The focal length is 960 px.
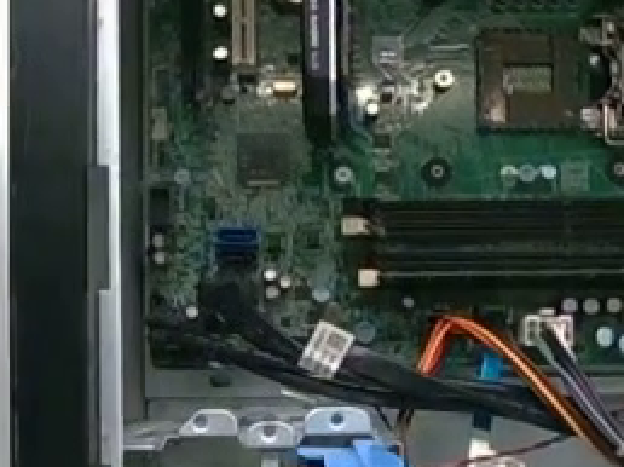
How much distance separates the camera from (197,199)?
40.0 cm

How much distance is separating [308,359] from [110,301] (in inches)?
3.89

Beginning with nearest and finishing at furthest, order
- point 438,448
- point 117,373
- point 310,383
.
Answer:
point 117,373
point 310,383
point 438,448

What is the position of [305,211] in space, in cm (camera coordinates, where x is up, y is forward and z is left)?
(0.8, 40.0, 0.2)

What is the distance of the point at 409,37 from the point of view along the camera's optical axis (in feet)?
1.343

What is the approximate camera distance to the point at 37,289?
0.783 ft

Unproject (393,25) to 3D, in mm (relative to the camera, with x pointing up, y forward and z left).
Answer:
(85, 410, -34)

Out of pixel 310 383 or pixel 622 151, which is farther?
pixel 622 151

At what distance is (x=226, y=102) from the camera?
40.5 cm

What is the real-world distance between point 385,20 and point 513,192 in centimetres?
8.9

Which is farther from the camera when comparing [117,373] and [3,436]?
[3,436]

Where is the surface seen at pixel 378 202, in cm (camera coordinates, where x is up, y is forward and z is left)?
(1.2, 38.8, -2.7)

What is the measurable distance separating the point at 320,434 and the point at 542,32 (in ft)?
0.756

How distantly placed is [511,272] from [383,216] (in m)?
0.055

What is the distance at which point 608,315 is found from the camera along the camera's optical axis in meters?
0.389

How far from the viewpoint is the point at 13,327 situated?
0.780 ft

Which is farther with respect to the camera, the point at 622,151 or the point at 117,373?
the point at 622,151

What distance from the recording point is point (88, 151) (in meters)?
0.245

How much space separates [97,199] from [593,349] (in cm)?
22.9

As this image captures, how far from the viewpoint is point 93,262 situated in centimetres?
24.4

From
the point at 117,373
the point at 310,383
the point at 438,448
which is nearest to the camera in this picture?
the point at 117,373

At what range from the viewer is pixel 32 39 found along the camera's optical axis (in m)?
0.247

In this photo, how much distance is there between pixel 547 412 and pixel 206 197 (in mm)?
162
